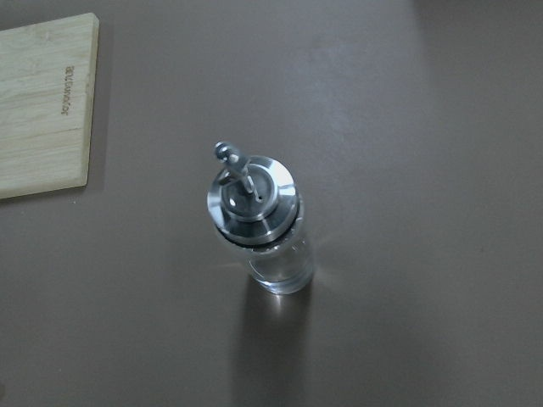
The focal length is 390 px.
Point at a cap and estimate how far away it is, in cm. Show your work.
Pixel: (253, 201)
Endpoints: (246, 245), (260, 156)
Span in pixels = √((260 − 246)² + (245 − 156)²) = 90 px
True span ≈ 5.4 cm
Distance from the camera = focal length × true span ÷ span in pixels = 390 × 5.4 ÷ 90 = 23.4 cm
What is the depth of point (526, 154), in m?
0.382
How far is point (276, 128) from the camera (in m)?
0.426
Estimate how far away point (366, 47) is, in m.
0.449
